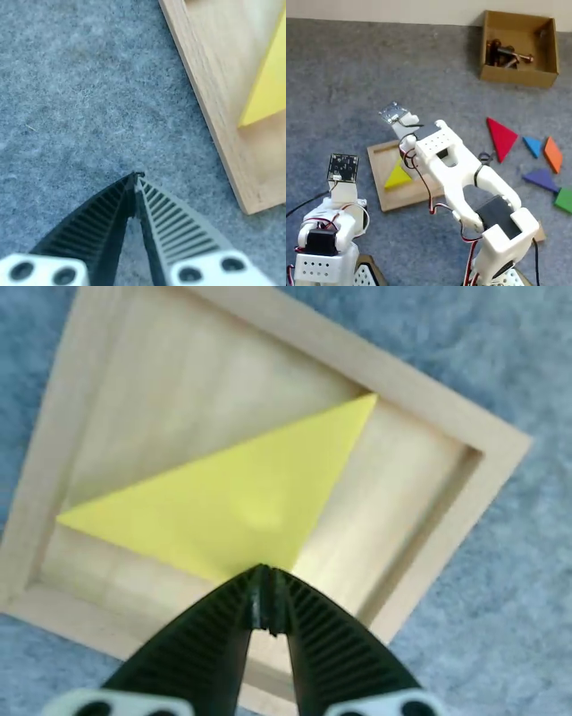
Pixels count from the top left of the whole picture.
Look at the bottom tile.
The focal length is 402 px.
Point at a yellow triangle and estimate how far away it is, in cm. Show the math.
Pixel: (233, 502)
Edge pixels: (215, 453), (257, 562)
Span in the image = √((257 − 215)² + (562 − 453)²) = 117 px
Real span ≈ 3.5 cm
Distance from the camera = focal length × real span ÷ span in the image = 402 × 3.5 ÷ 117 = 12.0 cm
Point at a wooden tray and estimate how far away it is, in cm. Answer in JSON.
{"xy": [443, 510], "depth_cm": 12.0}
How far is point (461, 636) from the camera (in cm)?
14.1
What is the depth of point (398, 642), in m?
0.142
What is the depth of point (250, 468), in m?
0.114
